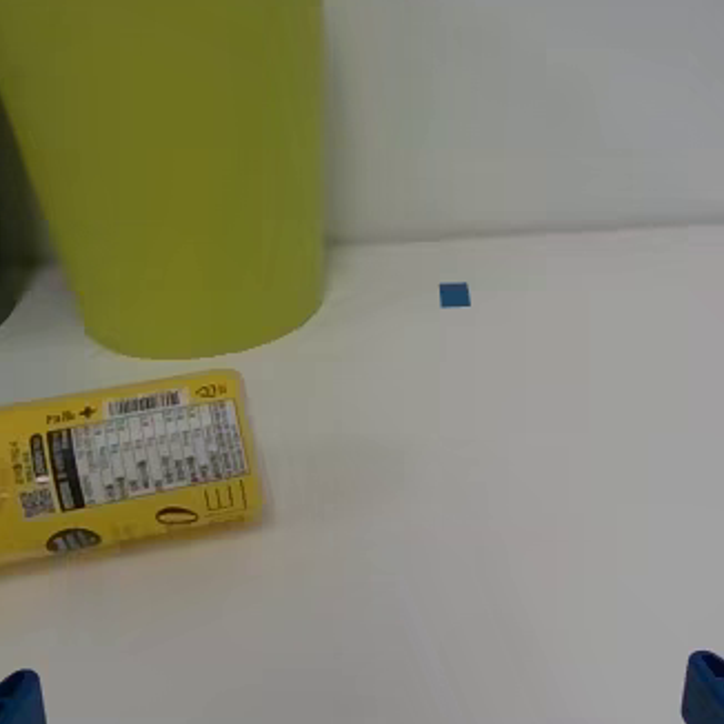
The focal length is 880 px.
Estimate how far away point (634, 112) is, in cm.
60.6
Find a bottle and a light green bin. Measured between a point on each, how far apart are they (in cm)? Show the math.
Bottle: pixel (49, 474), depth ≈ 33.0 cm
Light green bin: pixel (156, 121), depth ≈ 42.7 cm
Difference in the image plane ≈ 17.1 cm
Depth difference = 42.7 − 33.0 = 9.7 cm
Total distance = √(difference in the image plane² + depth difference²) = √(17.1² + 9.7²) = 19.7 cm
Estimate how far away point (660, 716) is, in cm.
27.9
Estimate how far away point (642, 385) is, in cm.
45.7
